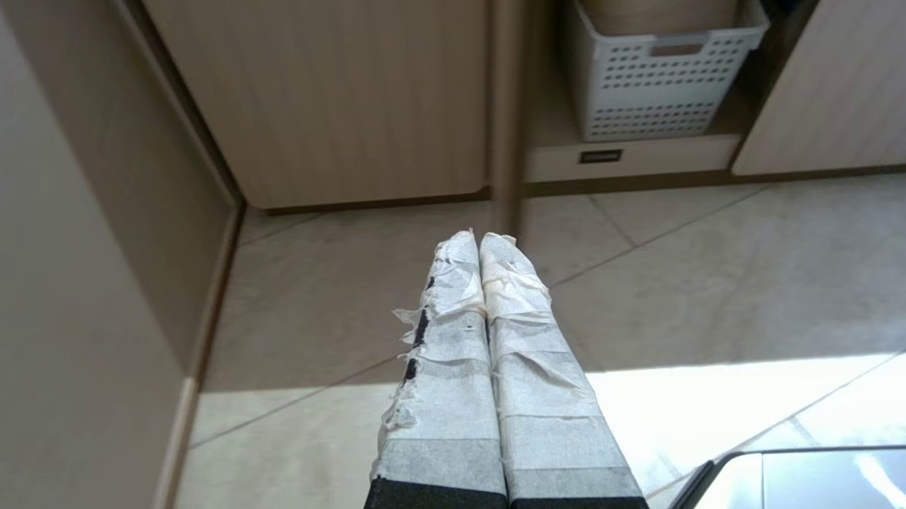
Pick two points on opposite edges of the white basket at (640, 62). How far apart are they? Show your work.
Physical span ≈ 28.4 cm
Endpoints: (564, 63), (742, 62)
Apparent span = √((742 − 564)² + (63 − 62)²) = 178 px
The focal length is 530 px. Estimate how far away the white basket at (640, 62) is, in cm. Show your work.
Distance = focal length × physical span ÷ apparent span = 530 × 28.4 ÷ 178 = 84.6 cm
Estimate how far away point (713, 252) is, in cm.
87.6
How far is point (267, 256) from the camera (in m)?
0.95
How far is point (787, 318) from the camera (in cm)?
79.7
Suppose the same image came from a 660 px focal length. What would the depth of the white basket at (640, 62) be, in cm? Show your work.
Distance = focal length × physical span ÷ apparent span = 660 × 28.4 ÷ 178 = 105.3 cm
